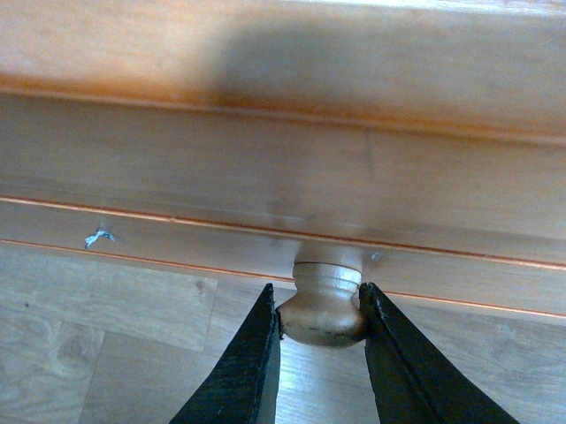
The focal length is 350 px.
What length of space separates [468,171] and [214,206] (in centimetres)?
4.9

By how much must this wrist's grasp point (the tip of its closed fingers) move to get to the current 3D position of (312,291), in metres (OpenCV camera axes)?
(-0.001, -0.004, -0.012)

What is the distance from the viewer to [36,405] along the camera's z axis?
0.404 metres

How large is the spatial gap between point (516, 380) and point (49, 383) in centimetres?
53.6

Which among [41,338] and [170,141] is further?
[41,338]

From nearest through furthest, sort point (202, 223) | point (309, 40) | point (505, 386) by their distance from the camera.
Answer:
point (309, 40) → point (202, 223) → point (505, 386)

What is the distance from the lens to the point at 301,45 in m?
0.053

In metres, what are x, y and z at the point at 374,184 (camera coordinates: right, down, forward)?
(0.018, -0.006, 0.069)

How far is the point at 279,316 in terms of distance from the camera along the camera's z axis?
0.281 feet

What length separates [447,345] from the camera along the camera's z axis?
402mm

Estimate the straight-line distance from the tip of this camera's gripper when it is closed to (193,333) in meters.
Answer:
0.358

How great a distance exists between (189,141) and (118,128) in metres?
0.013

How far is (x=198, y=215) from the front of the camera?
0.254 ft

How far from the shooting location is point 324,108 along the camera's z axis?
56 mm

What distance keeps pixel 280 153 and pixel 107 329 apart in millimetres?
444

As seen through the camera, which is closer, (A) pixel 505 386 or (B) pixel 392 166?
(B) pixel 392 166

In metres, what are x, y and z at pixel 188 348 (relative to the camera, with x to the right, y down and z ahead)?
(-0.112, 0.156, 0.414)

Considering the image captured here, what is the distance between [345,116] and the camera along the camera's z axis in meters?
0.056

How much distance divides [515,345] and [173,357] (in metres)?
0.395

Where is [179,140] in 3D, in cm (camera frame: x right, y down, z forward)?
(-1.9, -1.4, 6.5)

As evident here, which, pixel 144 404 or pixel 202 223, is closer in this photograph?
pixel 202 223

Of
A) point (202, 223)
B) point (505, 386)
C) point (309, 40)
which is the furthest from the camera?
point (505, 386)

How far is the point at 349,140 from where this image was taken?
0.060 m

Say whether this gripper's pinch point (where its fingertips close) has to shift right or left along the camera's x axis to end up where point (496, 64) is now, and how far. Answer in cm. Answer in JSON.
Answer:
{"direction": "right", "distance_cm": 2.4}

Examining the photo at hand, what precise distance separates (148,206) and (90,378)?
1.422 feet

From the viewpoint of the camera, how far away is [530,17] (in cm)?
4.9

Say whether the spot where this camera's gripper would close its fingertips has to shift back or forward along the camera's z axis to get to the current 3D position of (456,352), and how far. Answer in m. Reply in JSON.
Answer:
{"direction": "forward", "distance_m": 0.300}
